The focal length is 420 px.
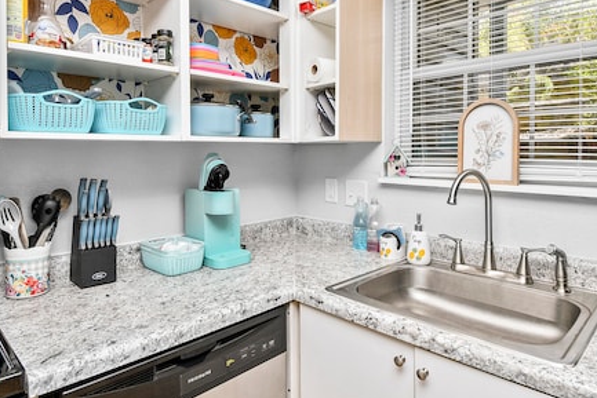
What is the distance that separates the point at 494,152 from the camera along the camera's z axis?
1.56 meters

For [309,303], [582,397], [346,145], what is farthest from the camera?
[346,145]

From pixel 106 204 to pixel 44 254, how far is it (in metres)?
0.24

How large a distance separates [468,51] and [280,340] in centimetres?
130

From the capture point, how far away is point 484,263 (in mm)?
1528

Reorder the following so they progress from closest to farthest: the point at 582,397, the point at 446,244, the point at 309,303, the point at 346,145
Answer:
1. the point at 582,397
2. the point at 309,303
3. the point at 446,244
4. the point at 346,145

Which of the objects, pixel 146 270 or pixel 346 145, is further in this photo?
pixel 346 145

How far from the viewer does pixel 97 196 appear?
139cm

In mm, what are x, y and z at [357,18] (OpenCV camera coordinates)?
(246, -754, 1706)

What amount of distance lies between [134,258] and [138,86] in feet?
2.14

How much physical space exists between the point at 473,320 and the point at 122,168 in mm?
1369

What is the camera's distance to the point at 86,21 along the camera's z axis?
1.42 meters

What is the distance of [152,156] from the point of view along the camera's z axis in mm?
1646

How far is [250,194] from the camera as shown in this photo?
2.02 metres

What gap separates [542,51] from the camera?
1.45 metres

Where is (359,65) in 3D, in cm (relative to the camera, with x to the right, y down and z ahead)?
(25, -56, 173)

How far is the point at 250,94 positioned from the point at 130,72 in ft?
2.19

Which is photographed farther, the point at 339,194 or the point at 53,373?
the point at 339,194

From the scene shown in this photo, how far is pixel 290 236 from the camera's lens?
2.20m

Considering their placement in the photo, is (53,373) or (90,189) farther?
(90,189)

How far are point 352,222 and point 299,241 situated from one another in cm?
29

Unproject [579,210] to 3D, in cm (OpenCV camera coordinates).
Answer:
(91, 3, 138)

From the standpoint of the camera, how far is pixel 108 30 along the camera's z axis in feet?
4.80
